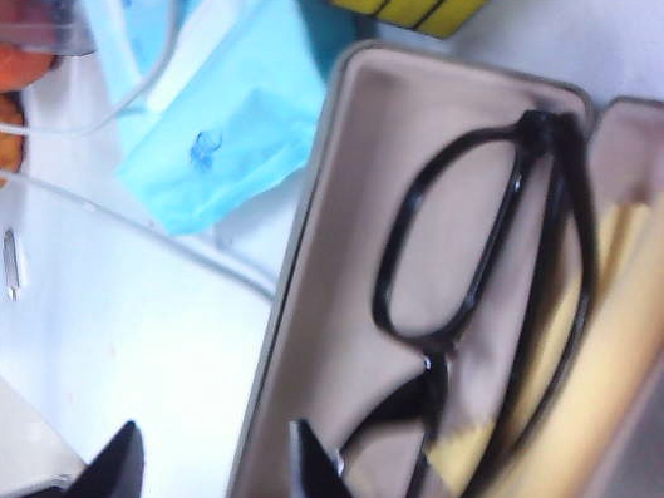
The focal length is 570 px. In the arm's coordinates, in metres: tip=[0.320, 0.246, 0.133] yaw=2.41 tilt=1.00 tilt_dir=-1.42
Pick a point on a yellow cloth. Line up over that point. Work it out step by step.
Yellow cloth: pixel (564, 402)
Where the gripper would land: (511, 344)
Gap right in the image ≈ 0.023 m
Gap up in the image ≈ -0.005 m
Image right, in the arm's axes = (cos(yaw), sin(yaw)) = (cos(2.41), sin(2.41)) = (-0.744, 0.668)
Image up, in the arm's axes = (-sin(yaw), cos(yaw)) = (-0.668, -0.744)
Move = gap right × image right + gap up × image up = 0.023 × (-0.744, 0.668) + (-0.005) × (-0.668, -0.744) = (-0.014, 0.019) m
Goal = tip + move = (0.320, 0.246) + (-0.014, 0.019) = (0.306, 0.265) m
Distance to move = √((-0.014)² + 0.019²) = 0.024 m
Lined up already (within 0.02 m)? 0.024 ≥ 0.02, so no
